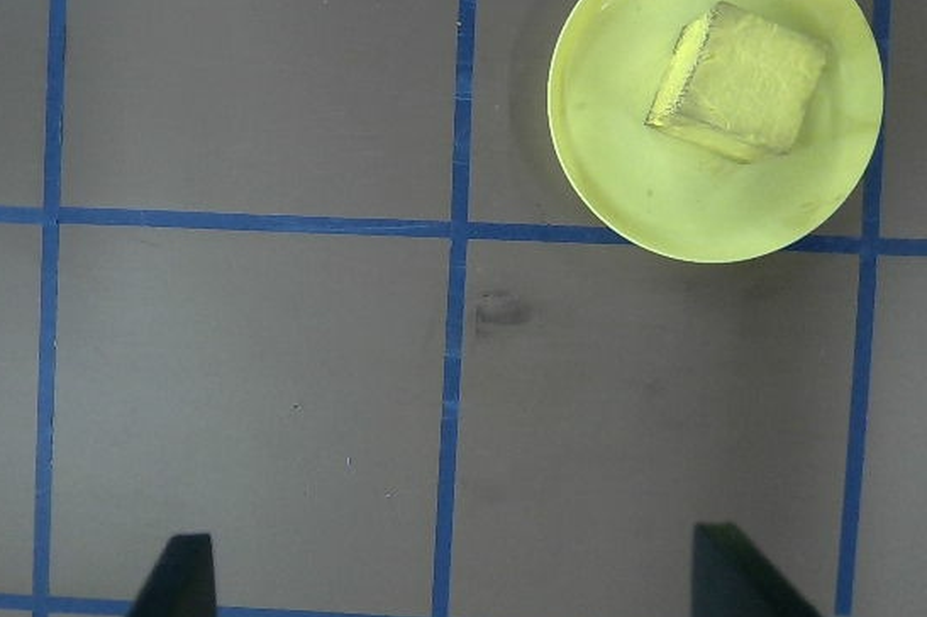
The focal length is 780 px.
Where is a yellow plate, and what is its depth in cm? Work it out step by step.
Pixel: (687, 204)
Edge pixels: (548, 95), (882, 95)
Size in pixels = 882 - 548 = 334 px
Real size ~ 18.3 cm
Distance from the camera = focal length * real size / size in pixels = 780 * 18.3 / 334 = 42.7 cm
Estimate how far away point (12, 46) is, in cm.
46.5
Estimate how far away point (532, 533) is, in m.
0.466
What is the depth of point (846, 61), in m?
0.437
